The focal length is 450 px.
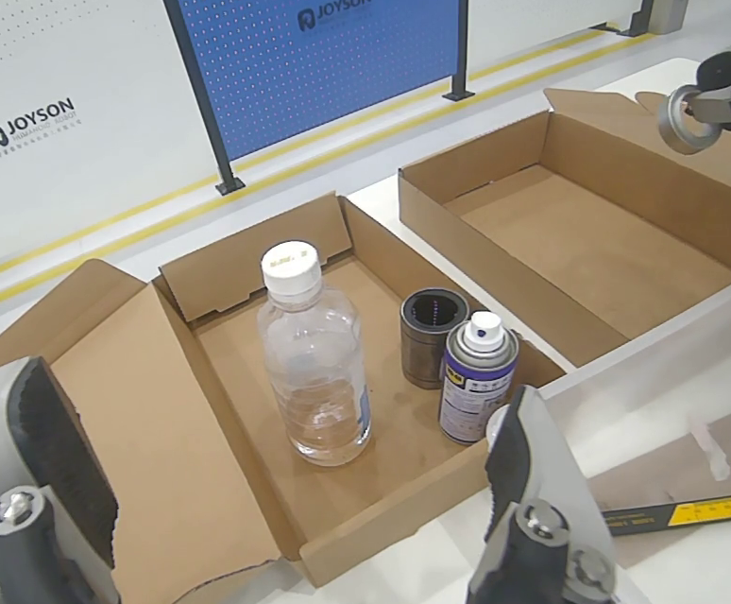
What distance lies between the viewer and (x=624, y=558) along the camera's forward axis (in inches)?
11.34

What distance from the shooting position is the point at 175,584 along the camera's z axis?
0.228 meters

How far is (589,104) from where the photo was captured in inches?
25.26

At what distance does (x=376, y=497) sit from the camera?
0.323 meters

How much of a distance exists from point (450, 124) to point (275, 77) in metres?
0.949

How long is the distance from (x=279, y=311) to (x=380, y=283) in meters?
0.246

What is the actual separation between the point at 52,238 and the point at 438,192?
2.291 meters

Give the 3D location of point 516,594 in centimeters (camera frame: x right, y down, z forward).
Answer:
(2.4, 4.6, 7.0)

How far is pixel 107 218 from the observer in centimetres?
222.9

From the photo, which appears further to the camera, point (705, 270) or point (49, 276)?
point (49, 276)

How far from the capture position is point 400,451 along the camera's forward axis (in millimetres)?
350

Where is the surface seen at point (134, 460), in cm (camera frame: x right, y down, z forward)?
(-16.5, 11.3, 29.4)

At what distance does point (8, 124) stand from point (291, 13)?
1369mm

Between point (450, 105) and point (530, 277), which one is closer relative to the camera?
point (530, 277)

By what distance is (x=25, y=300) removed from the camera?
192.5 centimetres

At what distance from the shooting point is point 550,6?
9.789 ft

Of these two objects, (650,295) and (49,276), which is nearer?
(650,295)

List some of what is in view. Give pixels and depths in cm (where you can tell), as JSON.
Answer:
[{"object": "spray can", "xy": [478, 390], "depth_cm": 30.3}, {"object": "black cylinder", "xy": [428, 333], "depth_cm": 34.6}, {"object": "clear bottle", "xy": [317, 374]}, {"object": "ring", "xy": [688, 118]}]
